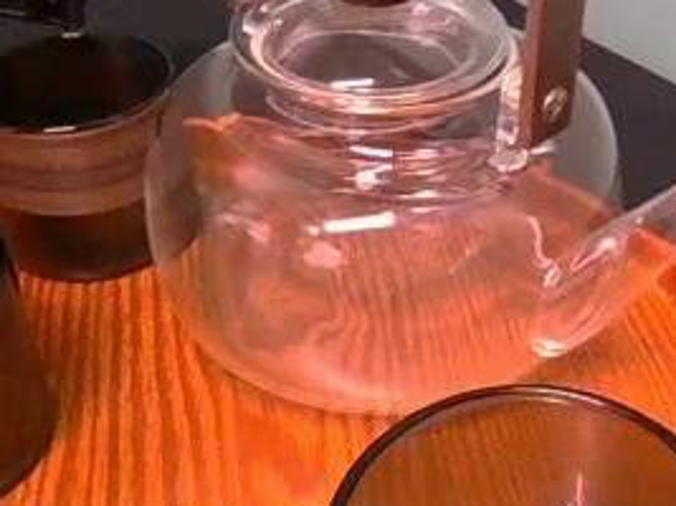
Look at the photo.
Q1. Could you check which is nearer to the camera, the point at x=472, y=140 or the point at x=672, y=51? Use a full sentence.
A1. Between the point at x=472, y=140 and the point at x=672, y=51, the lens is nearest to the point at x=472, y=140.

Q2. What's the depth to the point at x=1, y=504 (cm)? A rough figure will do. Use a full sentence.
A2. The distance between the lens and the point at x=1, y=504 is 27 centimetres.

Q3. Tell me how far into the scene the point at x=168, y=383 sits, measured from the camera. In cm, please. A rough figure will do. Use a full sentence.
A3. The distance from the camera to the point at x=168, y=383 is 31 centimetres.

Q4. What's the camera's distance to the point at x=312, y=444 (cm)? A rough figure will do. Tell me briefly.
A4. The depth at the point at x=312, y=444 is 28 centimetres.

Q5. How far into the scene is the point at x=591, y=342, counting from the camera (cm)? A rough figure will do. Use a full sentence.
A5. In camera coordinates, the point at x=591, y=342 has a depth of 31 centimetres.

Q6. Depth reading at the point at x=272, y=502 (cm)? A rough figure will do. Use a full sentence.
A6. The point at x=272, y=502 appears at a camera distance of 27 centimetres.

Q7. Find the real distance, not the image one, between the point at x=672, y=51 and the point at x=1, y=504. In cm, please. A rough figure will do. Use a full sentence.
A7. The actual distance between the point at x=672, y=51 and the point at x=1, y=504 is close to 35 centimetres.

